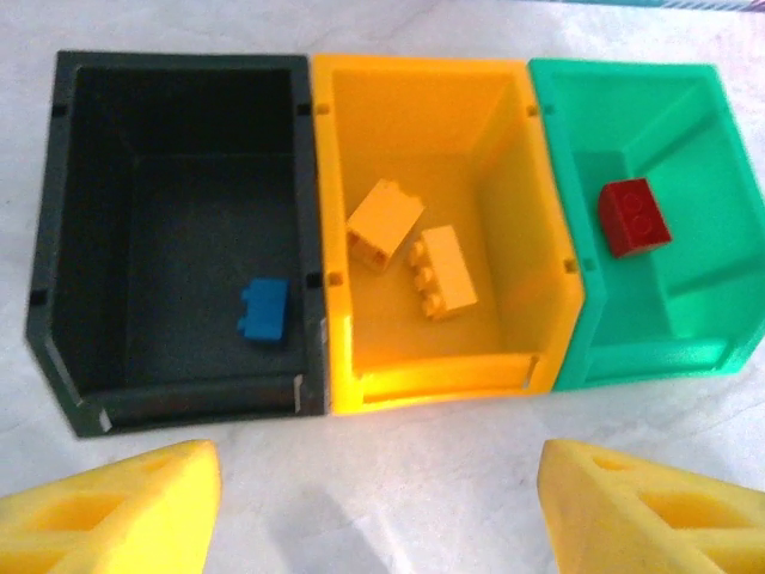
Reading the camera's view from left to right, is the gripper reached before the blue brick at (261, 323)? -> no
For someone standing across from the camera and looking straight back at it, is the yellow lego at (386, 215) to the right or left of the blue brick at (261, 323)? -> left
